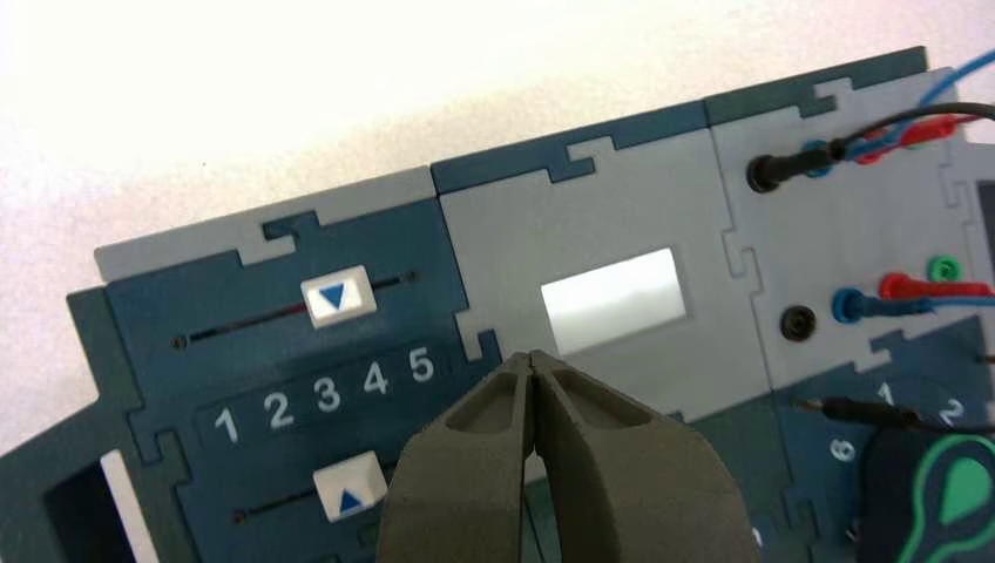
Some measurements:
How far does the top slider at x=339, y=297 sit from the white knob at x=349, y=483? Answer: 5.4 cm.
Hey, how wide's the white knob? Answer: 1.9 cm.
